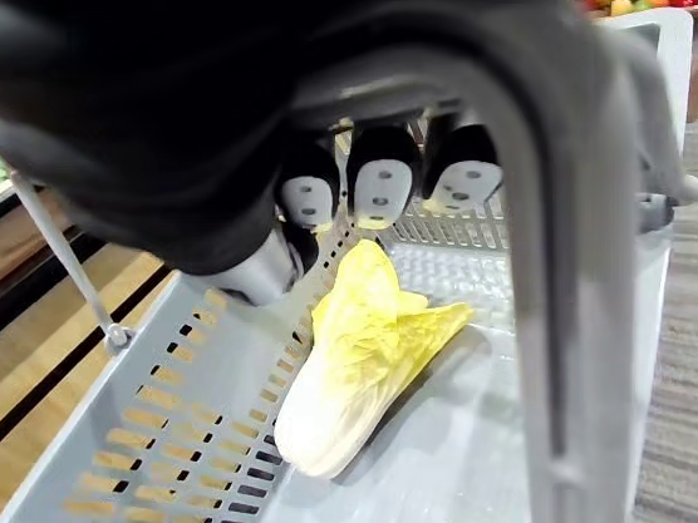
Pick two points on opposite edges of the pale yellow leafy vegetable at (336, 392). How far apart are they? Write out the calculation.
Actual size ≈ 14.4 cm
Edges: (290, 461), (403, 293)
Apparent size = √((403 - 290)² + (461 - 293)²) = 202 px
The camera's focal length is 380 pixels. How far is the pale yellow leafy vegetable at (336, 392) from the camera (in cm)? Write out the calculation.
Depth = focal length · actual size / apparent size = 380 · 14.4 / 202 = 27.1 cm
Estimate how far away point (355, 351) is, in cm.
26.8
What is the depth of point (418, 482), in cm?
25.1
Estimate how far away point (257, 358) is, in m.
0.269
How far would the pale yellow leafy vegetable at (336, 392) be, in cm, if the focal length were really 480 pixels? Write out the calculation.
Depth = focal length · actual size / apparent size = 480 · 14.4 / 202 = 34.2 cm
